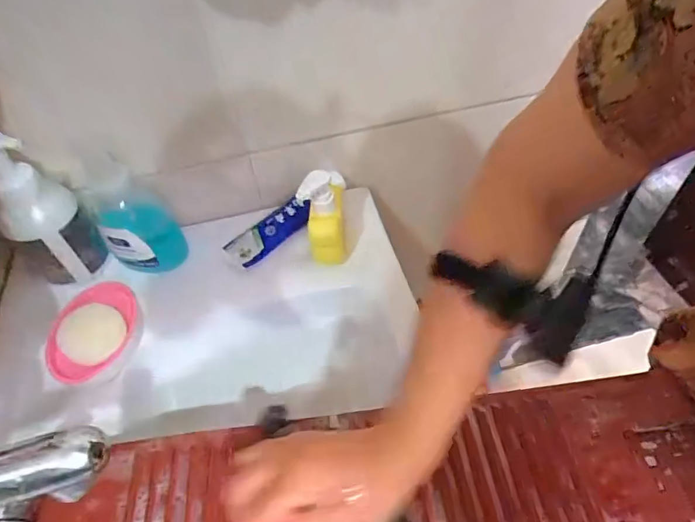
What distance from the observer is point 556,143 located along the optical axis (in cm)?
31.0

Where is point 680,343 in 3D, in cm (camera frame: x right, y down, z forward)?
(31.8, 7.9, 43.3)

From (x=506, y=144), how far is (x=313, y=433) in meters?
0.256

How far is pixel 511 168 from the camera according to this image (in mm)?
331

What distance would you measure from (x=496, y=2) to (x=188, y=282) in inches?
23.06

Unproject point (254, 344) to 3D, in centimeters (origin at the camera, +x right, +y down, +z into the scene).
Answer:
(-11.2, 10.1, 54.8)

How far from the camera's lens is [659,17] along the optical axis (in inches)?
7.90

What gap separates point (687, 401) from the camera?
1.298 ft

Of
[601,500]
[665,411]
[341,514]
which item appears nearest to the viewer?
[341,514]

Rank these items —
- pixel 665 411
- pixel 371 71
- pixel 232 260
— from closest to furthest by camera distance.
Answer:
pixel 665 411 < pixel 371 71 < pixel 232 260

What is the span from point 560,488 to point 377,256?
0.288m

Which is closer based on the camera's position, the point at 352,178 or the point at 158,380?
the point at 158,380

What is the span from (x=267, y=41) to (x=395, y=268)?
0.910 ft

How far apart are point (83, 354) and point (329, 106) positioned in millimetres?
391

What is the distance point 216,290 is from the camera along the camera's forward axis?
55.0 cm

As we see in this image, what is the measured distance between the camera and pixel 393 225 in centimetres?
73.9

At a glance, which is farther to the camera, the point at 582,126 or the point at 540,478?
the point at 540,478

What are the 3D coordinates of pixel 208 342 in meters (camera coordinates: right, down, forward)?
(-0.165, 0.097, 0.537)

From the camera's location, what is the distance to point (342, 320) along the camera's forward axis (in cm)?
54.4

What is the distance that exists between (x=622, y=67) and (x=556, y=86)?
70mm

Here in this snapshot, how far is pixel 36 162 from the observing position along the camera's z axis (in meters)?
0.497

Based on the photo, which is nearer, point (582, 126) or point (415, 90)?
point (582, 126)

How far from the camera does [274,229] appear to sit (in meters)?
0.590
